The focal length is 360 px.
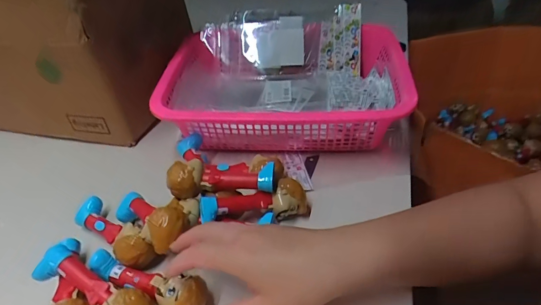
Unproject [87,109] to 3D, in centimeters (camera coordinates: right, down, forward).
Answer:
(-26.9, -6.3, 53.5)

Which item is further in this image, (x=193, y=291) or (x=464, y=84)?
(x=464, y=84)

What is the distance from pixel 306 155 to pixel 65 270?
1.084 ft

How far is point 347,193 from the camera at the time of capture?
485 millimetres

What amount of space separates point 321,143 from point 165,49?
0.322 metres

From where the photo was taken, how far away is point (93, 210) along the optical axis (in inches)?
17.41

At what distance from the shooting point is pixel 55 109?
55.0cm

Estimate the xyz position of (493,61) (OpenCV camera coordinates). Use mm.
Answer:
(638, -259, 1041)

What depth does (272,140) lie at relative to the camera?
50.8cm

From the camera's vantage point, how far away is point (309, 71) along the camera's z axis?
2.018ft

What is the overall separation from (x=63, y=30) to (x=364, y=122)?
0.392 m

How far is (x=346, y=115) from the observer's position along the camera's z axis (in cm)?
44.4

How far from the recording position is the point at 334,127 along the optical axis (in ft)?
1.545

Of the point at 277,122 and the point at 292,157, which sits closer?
the point at 277,122

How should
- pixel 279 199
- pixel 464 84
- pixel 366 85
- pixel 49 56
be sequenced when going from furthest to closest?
pixel 464 84
pixel 366 85
pixel 49 56
pixel 279 199

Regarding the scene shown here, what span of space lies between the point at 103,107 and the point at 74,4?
14.5 centimetres

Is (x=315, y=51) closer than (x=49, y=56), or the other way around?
(x=49, y=56)

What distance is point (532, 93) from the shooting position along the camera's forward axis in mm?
1136

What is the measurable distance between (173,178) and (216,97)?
233mm

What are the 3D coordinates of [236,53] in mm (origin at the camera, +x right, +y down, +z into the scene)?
(-60, -171, 634)

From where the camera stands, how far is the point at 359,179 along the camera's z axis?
48.9 cm

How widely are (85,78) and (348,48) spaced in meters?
0.418

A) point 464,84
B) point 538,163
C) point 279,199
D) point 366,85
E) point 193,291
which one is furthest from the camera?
point 464,84
